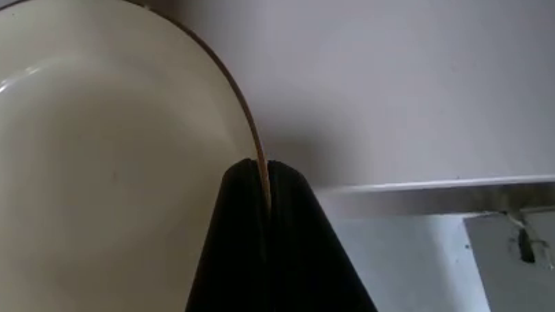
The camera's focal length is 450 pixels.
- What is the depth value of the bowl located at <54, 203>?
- Somewhere near 0.155 m.
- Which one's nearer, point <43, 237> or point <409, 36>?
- Point <43, 237> is in front.
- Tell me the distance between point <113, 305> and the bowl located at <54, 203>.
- Roughly 0.043 m.
